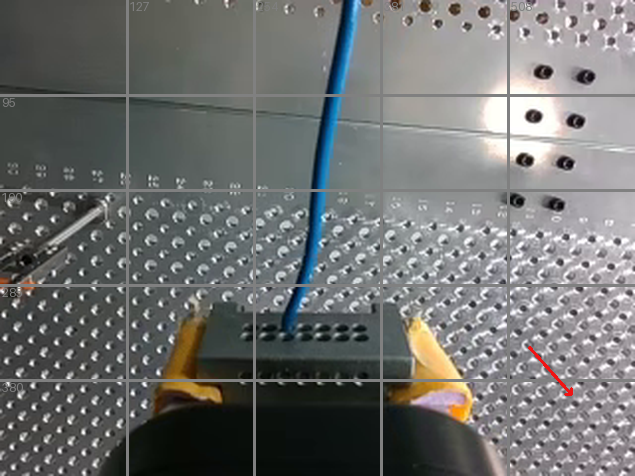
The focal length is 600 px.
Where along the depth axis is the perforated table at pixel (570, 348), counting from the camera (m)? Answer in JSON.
{"value_m": 0.485}
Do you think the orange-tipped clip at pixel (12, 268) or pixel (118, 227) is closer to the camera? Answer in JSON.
{"value": "orange-tipped clip at pixel (12, 268)"}
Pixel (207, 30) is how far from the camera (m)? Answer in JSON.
{"value_m": 0.407}
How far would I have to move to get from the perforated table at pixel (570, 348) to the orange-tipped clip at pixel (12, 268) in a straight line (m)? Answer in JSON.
{"value_m": 0.409}
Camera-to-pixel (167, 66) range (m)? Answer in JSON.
{"value_m": 0.413}
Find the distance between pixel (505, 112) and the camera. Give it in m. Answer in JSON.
{"value_m": 0.431}
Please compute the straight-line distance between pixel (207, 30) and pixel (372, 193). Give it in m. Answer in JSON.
{"value_m": 0.161}
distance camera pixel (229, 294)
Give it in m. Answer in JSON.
{"value_m": 0.462}
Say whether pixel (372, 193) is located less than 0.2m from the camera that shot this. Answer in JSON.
{"value": false}
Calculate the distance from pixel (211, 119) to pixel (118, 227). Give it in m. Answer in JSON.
{"value_m": 0.107}
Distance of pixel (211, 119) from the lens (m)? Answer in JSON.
{"value_m": 0.424}
